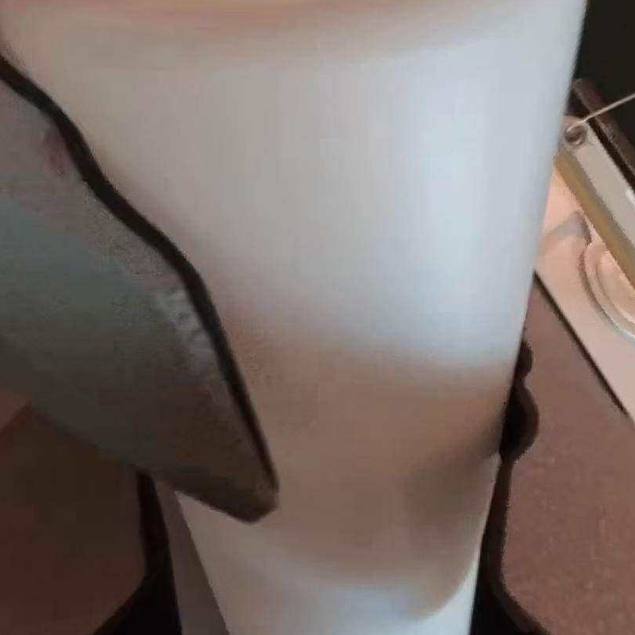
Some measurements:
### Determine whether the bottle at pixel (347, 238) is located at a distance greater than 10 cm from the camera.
no

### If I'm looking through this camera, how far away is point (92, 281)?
~6.0 cm

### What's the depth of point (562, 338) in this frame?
~12.2 cm

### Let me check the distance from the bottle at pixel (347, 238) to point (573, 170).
~32.2 cm

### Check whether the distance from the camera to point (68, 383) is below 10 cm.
yes

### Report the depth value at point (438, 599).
~11.6 cm

